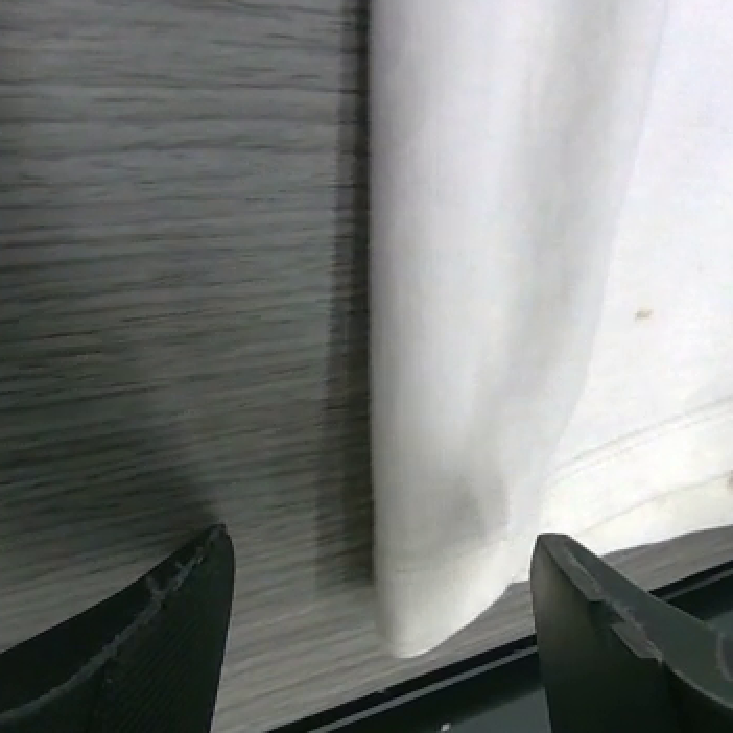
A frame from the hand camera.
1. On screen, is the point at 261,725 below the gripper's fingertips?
yes
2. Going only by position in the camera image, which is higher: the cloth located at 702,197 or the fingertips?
the cloth located at 702,197
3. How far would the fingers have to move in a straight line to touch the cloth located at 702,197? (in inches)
4.2 inches
